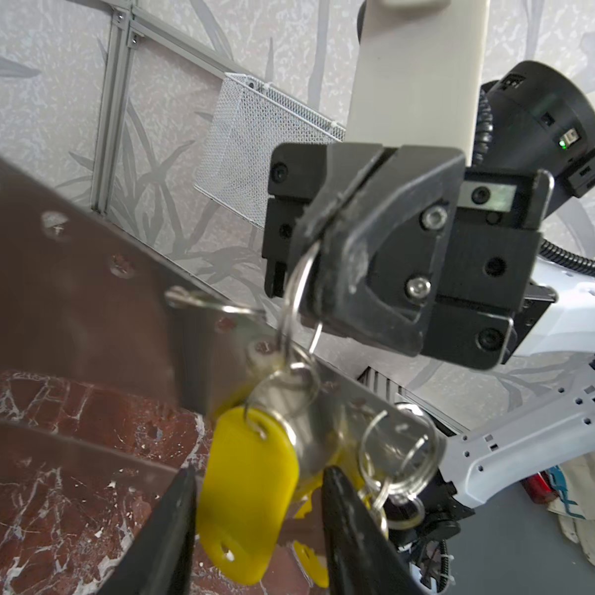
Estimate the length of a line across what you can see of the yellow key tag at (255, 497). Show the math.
True size ≈ 2.4 cm
Edge pixels: (202, 486), (288, 505)
Size in pixels = √((288 − 202)² + (505 − 486)²) = 88 px
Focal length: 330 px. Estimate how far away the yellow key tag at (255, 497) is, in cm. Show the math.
Distance = focal length × true size ÷ size in pixels = 330 × 2.4 ÷ 88 = 9.0 cm
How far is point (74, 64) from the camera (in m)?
0.58
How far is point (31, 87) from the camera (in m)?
0.54
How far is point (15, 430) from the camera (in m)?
0.39
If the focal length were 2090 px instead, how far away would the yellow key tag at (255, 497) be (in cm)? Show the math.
Distance = focal length × true size ÷ size in pixels = 2090 × 2.4 ÷ 88 = 57.0 cm
